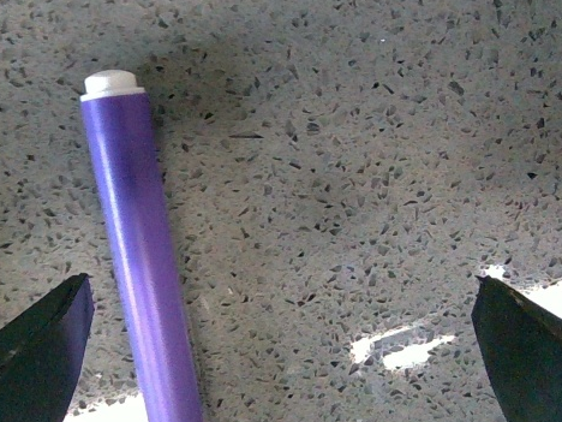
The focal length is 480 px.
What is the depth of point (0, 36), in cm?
11.8
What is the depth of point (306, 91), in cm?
12.2
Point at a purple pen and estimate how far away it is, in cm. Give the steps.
Location: (113, 106)
Edges: (116, 280), (176, 269)
Apparent span = √((176 − 116)² + (280 − 269)²) = 61 px
True span ≈ 1.5 cm
Depth = focal length × true span / apparent span = 480 × 1.5 / 61 = 11.8 cm
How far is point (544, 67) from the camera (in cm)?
12.3
